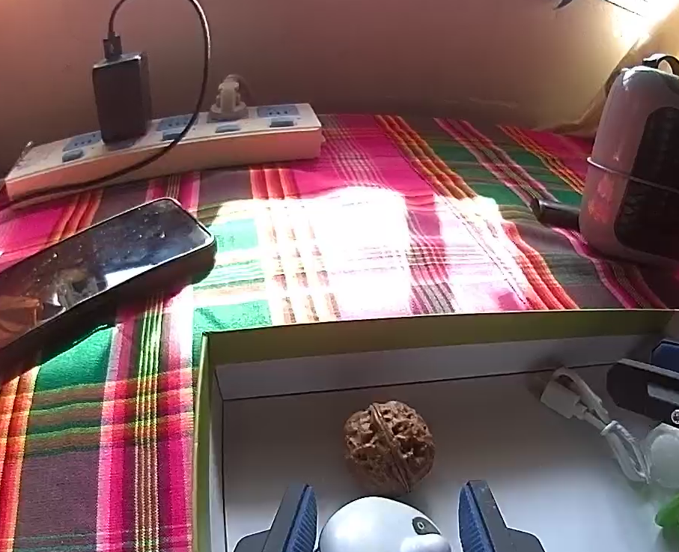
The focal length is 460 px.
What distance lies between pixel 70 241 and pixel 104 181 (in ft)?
0.311

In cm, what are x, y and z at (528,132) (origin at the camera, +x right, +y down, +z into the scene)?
(21.0, -17.5, 48.7)

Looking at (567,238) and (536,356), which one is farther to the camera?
(567,238)

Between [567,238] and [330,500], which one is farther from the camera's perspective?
[567,238]

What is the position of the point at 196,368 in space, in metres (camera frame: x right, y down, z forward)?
(-0.058, 0.035, 0.179)

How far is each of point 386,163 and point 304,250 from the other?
0.468ft

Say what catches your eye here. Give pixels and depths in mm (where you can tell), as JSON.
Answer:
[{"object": "shallow white box", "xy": [431, 363], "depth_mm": 168}, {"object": "white cable", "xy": [596, 416]}, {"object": "white power strip", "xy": [217, 150], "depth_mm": 329}, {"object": "brown walnut", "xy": [388, 446], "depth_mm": 128}, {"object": "black phone", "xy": [79, 281], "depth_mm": 207}]

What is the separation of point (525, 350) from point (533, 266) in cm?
9.5

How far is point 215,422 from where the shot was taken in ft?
0.471

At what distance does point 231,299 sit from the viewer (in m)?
0.213

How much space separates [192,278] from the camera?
22.6 cm

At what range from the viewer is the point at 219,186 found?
12.11 inches

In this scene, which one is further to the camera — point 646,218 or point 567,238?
point 567,238

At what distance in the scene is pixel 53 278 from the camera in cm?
21.0

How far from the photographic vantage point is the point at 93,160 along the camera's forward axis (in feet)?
1.004

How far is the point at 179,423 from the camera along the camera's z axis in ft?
0.517

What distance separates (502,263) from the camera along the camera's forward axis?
25.1cm

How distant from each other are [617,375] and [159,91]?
48.1 centimetres
